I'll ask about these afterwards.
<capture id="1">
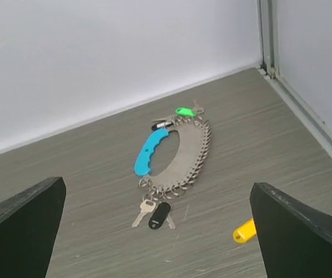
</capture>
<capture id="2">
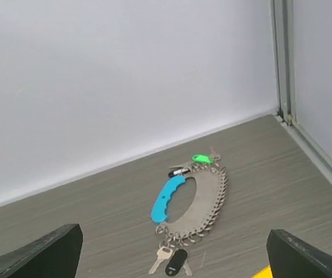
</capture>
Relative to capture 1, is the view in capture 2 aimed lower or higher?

higher

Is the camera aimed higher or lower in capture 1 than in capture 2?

lower

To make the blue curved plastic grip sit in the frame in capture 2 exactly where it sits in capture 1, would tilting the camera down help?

yes

